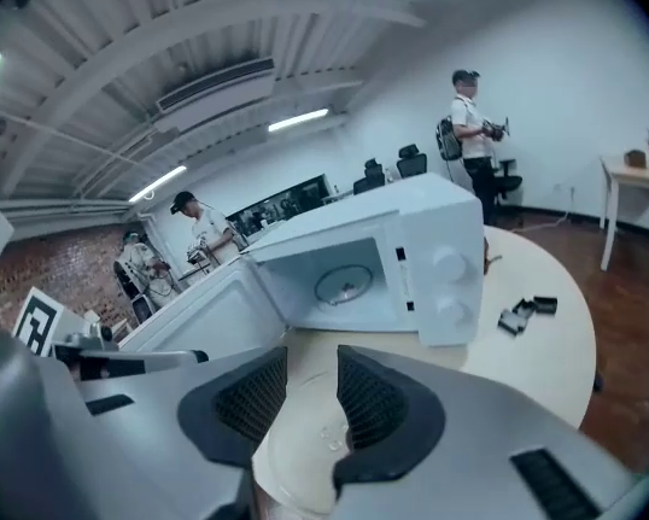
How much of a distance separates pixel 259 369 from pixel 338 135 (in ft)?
16.820

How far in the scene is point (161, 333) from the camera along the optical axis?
8.88 inches

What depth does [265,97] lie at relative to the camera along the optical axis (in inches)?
86.39

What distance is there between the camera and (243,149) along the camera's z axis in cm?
335.2

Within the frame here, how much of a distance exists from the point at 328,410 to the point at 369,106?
4.184 metres

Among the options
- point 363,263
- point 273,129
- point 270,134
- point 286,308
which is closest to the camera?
point 286,308

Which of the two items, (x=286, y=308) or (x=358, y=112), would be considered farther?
(x=358, y=112)

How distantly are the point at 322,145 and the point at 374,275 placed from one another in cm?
451.0

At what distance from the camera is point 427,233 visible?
0.669 feet

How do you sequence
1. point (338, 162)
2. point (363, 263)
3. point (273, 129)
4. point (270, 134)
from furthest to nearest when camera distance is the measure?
point (338, 162) → point (270, 134) → point (273, 129) → point (363, 263)

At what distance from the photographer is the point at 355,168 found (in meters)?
4.210

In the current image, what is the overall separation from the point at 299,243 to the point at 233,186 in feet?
13.974

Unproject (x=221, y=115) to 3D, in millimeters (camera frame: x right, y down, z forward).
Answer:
(-1516, -2187, 2059)

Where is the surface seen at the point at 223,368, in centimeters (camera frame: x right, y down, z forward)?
(-4.7, 5.1, 7.1)

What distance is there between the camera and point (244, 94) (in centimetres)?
178.4

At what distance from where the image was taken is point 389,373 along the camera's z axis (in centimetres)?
7.1

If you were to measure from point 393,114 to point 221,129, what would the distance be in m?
3.186

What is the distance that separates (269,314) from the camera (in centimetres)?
43.3

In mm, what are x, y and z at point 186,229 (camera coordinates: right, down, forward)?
(-3202, -708, 3562)

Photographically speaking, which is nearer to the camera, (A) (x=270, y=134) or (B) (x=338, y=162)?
(A) (x=270, y=134)

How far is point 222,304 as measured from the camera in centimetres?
34.1

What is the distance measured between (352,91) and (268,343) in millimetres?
4316

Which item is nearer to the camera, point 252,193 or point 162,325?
point 162,325
